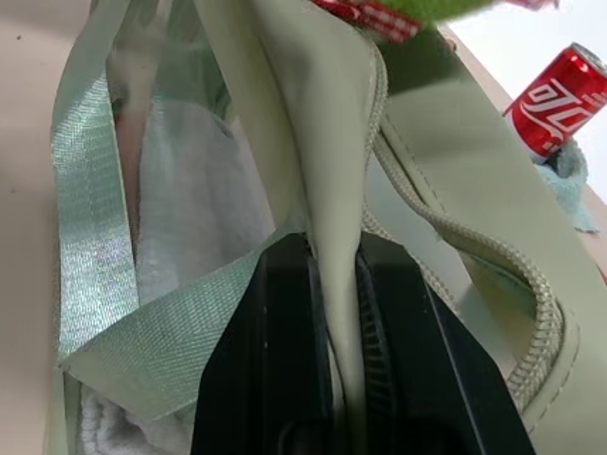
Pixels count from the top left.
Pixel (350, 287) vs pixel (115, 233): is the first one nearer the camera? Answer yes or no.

Yes

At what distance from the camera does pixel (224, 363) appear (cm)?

6.7

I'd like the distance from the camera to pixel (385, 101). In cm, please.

12.8

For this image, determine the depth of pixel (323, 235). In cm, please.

8.4

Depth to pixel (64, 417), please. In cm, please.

18.1

